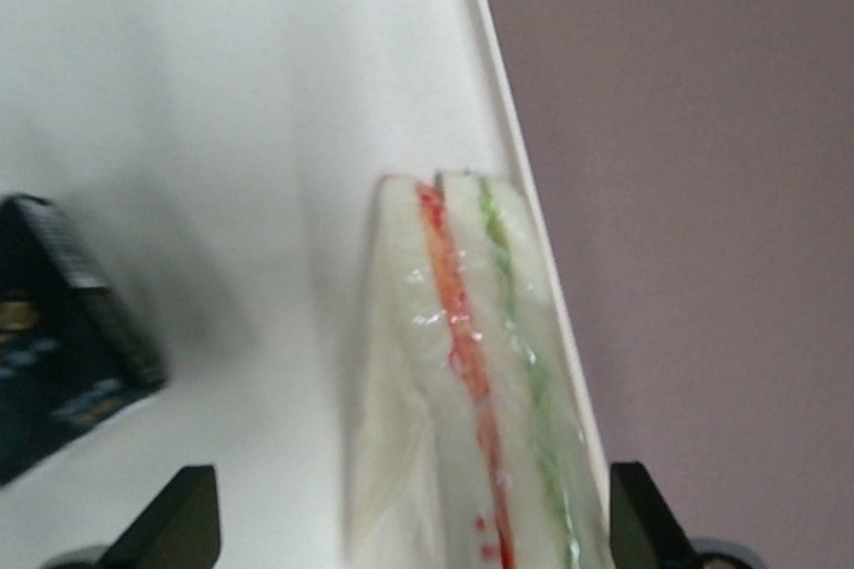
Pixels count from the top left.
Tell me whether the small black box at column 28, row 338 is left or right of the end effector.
left

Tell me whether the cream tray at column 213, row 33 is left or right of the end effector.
left

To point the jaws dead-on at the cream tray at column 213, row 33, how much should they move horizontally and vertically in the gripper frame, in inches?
left 3.2 in, up 4.6 in

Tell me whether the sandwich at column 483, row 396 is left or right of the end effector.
right

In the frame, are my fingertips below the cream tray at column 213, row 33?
yes

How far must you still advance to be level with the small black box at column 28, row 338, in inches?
1.9 in

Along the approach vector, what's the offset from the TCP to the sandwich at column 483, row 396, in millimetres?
87 mm

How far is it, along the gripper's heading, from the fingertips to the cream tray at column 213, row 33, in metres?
0.102 m

